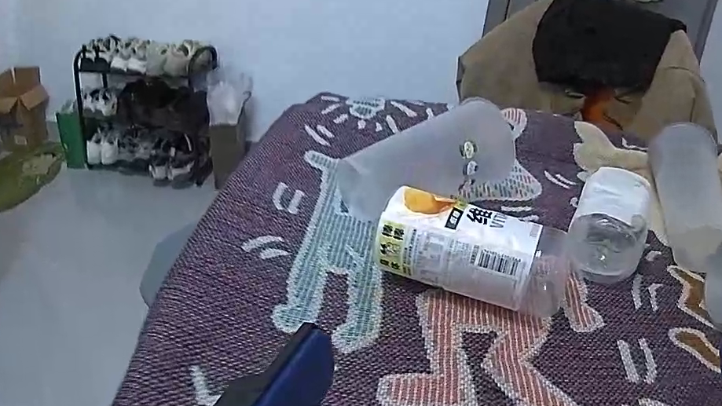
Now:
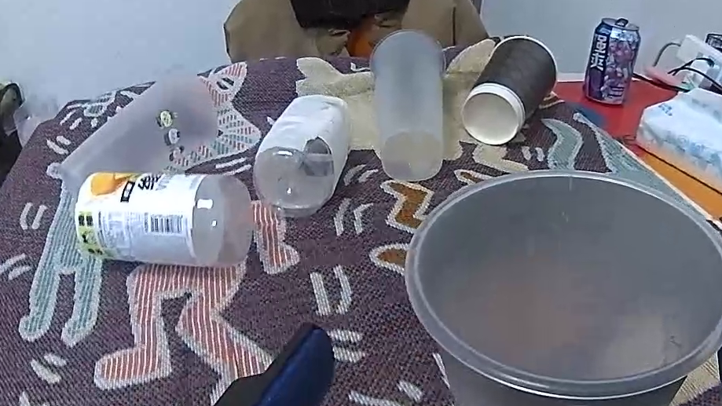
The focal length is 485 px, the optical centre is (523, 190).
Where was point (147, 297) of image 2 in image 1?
[443, 324]
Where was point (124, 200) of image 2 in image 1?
[450, 226]
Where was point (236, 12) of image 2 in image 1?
[476, 49]
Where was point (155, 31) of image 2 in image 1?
[370, 41]
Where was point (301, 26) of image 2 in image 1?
[538, 79]
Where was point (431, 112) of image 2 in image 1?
[715, 210]
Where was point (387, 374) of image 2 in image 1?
out of view
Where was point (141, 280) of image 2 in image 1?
[435, 305]
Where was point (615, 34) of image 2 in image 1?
out of view
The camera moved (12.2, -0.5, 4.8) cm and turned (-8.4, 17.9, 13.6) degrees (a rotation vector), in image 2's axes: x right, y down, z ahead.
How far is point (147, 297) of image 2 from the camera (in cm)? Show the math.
In image 1: (443, 324)
Lens distortion: too large to triangulate
Depth by eye ≈ 24.5 cm
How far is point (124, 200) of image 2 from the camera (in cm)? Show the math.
In image 1: (450, 226)
Lens distortion: too large to triangulate
Depth by eye ≈ 23.6 cm
